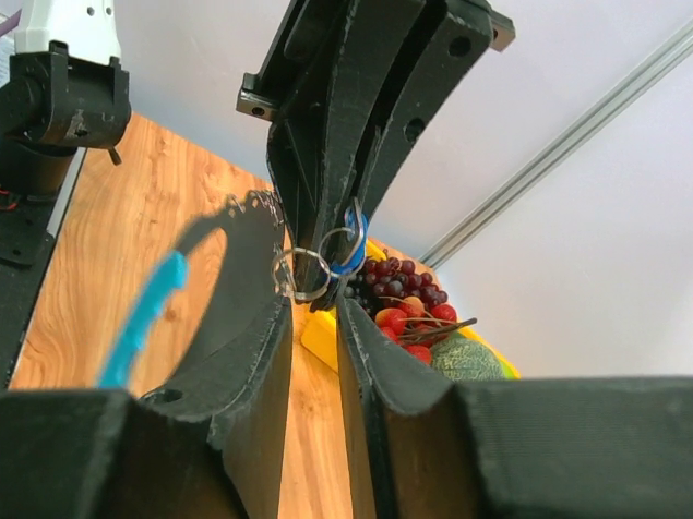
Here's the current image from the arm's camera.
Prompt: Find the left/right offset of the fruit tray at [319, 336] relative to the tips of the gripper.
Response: Right 5 mm.

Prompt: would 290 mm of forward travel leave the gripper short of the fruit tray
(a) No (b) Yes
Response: (a)

